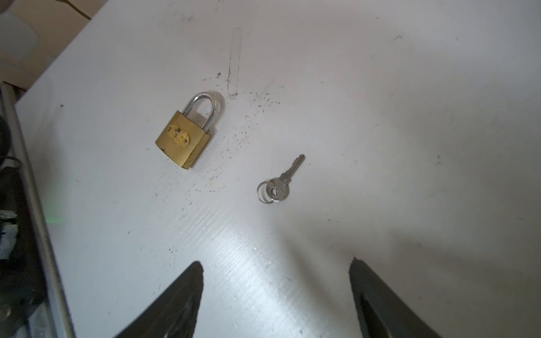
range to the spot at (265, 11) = 21.7 cm
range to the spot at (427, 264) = 12.1 cm
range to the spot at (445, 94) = 14.4 cm
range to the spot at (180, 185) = 19.0 cm
